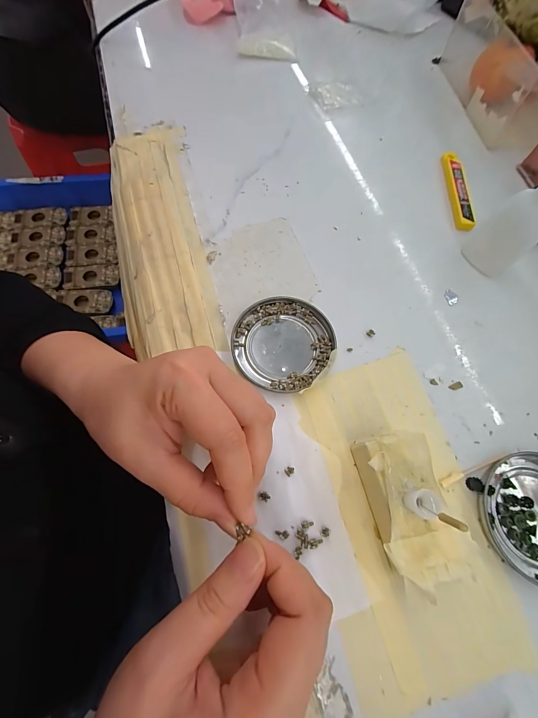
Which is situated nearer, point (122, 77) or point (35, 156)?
point (122, 77)

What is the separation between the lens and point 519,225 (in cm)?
24.1

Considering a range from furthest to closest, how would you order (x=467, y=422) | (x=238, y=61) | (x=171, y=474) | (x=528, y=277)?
1. (x=238, y=61)
2. (x=528, y=277)
3. (x=467, y=422)
4. (x=171, y=474)

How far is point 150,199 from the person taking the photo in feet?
0.961

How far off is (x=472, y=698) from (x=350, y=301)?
0.848ft

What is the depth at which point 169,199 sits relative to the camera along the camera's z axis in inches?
11.78

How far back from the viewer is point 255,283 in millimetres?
274

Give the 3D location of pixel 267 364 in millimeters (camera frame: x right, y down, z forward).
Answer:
(-1, 5, 242)

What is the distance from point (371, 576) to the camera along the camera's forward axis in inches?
7.54

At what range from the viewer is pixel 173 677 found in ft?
0.387

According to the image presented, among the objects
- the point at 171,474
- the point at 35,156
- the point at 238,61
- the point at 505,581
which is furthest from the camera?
the point at 35,156

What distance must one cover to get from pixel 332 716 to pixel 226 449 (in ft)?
0.536

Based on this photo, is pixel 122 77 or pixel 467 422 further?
pixel 122 77

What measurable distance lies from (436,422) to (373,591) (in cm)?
12.0

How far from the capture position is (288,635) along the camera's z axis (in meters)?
0.122

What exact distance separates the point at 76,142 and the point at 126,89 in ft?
1.764

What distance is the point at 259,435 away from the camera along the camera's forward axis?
0.155 m

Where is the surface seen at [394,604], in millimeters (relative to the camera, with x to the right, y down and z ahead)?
(75, 148, 186)

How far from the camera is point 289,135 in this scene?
0.354 meters

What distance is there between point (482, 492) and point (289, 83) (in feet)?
1.594

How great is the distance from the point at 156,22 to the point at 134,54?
10.8cm

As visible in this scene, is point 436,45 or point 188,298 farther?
point 436,45

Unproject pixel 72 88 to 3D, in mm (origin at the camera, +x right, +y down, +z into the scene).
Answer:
(-431, -595, 683)
